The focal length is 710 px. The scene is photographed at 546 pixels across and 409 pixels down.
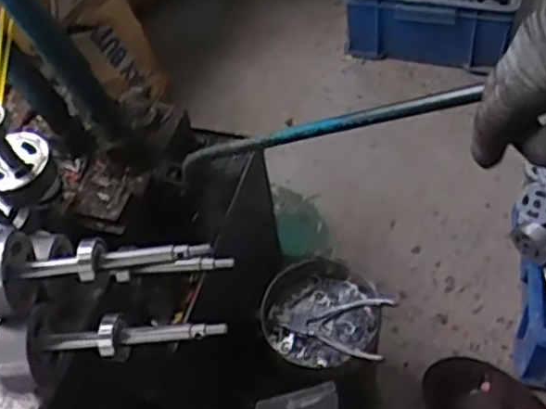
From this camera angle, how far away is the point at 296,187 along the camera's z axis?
111.9 centimetres

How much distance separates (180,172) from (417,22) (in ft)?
2.131

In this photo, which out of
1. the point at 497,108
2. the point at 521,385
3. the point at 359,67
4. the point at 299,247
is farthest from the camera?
the point at 359,67

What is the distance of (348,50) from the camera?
4.325ft

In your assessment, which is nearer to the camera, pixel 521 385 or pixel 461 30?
pixel 521 385

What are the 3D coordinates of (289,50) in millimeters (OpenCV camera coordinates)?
(31, -284, 1302)

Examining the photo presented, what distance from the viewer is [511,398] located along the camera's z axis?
86.7cm

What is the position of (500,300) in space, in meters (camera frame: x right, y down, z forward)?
(0.319, 0.136, 0.987)

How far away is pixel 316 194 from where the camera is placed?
1.115 m

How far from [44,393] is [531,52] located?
1.218ft

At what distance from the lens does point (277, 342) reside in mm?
780

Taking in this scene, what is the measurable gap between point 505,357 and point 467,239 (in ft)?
0.611

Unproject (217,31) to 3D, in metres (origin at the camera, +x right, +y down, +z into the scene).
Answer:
(-0.104, -0.323, 1.330)

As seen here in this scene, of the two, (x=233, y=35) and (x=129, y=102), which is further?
(x=233, y=35)

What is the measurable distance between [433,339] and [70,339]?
1.982ft

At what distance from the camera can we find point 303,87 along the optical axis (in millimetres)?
1282

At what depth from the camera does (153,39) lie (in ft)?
4.075

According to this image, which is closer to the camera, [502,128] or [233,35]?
[502,128]

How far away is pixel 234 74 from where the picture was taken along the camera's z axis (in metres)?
1.276

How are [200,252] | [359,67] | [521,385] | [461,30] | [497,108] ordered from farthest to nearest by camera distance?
[359,67] > [461,30] > [521,385] > [200,252] > [497,108]

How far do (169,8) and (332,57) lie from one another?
314 millimetres

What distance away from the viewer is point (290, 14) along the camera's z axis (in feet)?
4.387

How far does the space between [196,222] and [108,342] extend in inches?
13.91
